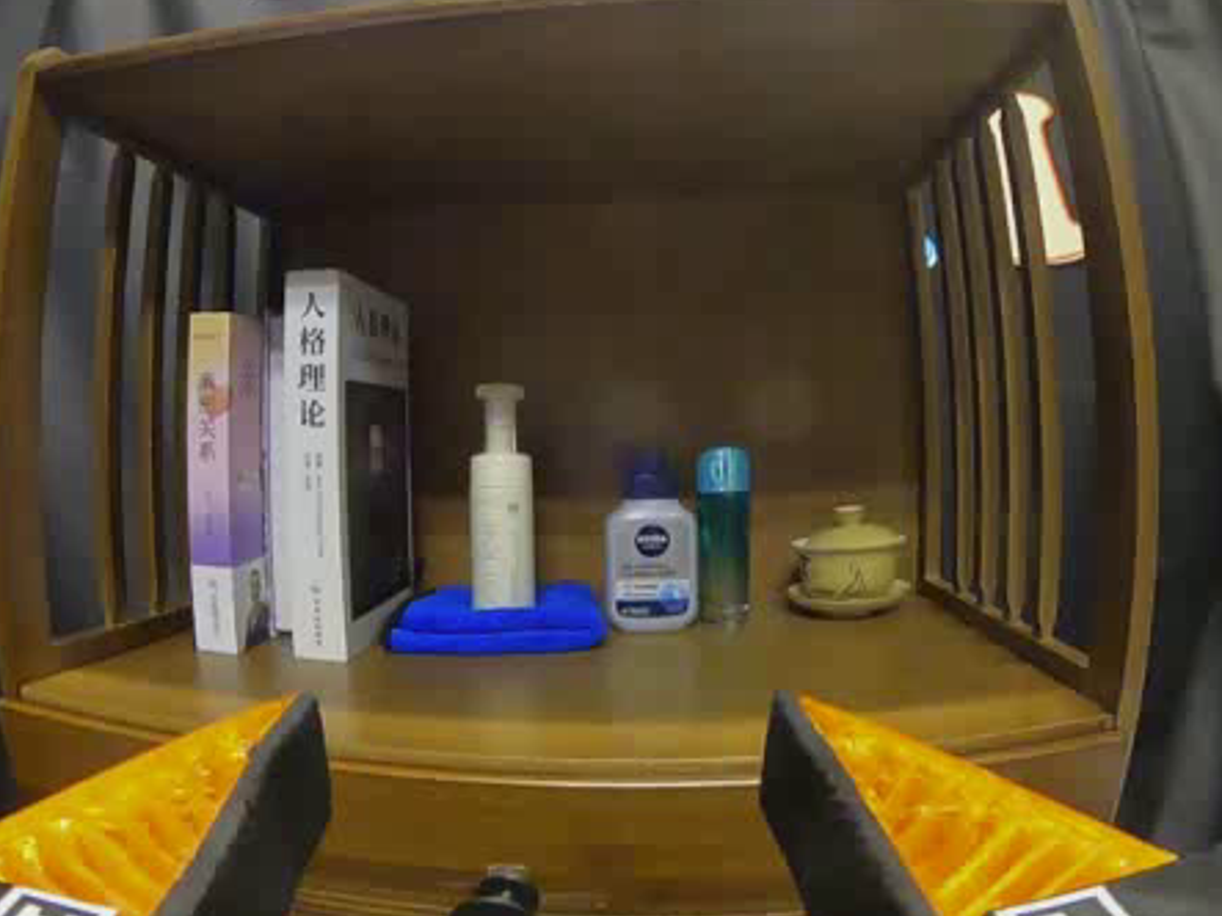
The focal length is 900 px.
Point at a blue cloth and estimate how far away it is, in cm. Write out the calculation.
Pixel: (564, 622)
Opposite edges: (395, 622), (601, 616)
Span in the image = √((601 - 395)² + (622 - 616)²) = 206 px
Actual span ≈ 13.0 cm
Depth = focal length × actual span / span in the image = 900 × 13.0 / 206 = 56.8 cm
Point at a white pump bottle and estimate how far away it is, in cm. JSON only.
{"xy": [503, 475], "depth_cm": 60.6}
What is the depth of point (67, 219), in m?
1.025
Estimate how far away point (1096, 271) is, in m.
0.369
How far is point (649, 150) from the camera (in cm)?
61.9
